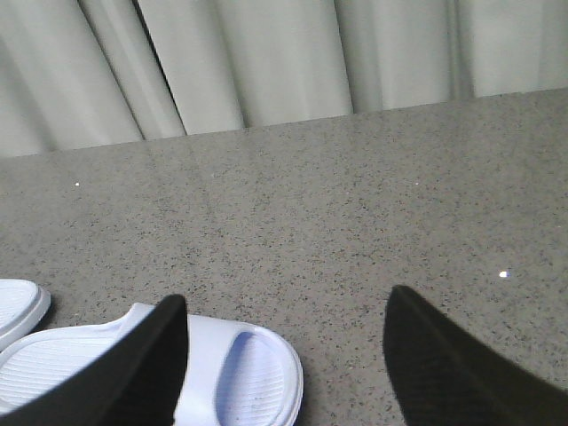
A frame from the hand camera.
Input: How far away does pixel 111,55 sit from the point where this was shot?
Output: 646mm.
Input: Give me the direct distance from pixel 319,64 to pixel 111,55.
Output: 309mm.
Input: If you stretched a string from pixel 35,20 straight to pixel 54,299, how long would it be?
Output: 431mm.
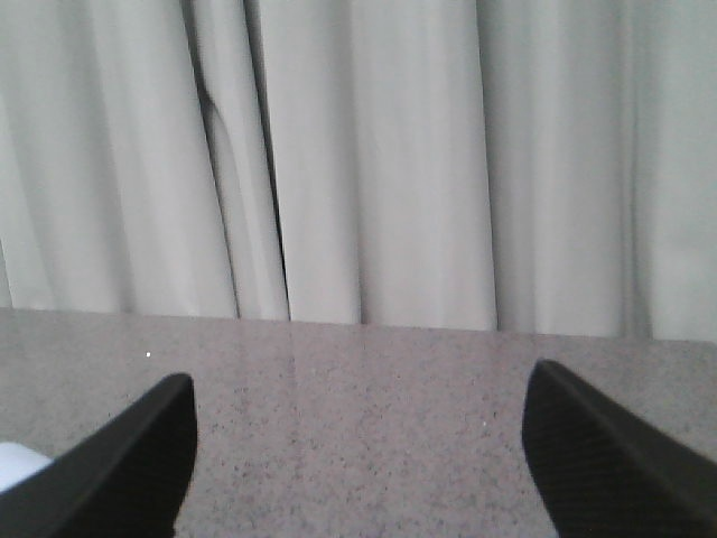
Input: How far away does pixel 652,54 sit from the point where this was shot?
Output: 550mm.
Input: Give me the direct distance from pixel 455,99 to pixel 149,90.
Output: 379mm.
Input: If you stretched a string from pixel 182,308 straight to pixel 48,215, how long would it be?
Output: 221mm.
